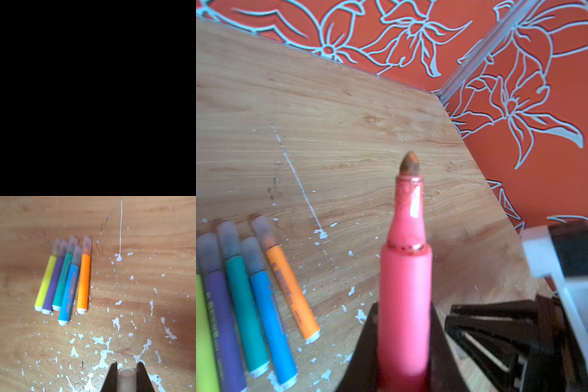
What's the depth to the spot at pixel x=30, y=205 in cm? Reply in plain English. I'd say 37.2 cm.
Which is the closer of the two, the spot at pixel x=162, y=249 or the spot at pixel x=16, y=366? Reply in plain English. Pretty sure it's the spot at pixel x=162, y=249.
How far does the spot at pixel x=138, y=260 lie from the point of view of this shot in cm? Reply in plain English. It's about 21.0 cm away.
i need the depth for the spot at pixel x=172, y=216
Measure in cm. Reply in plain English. The spot at pixel x=172, y=216 sits about 20.6 cm away.
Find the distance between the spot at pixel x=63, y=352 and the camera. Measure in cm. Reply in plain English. Looks like 22.1 cm.
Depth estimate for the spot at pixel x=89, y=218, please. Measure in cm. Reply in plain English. About 28.1 cm.
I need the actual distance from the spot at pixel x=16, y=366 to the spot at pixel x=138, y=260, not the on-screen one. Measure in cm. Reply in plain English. My estimate is 26.5 cm.
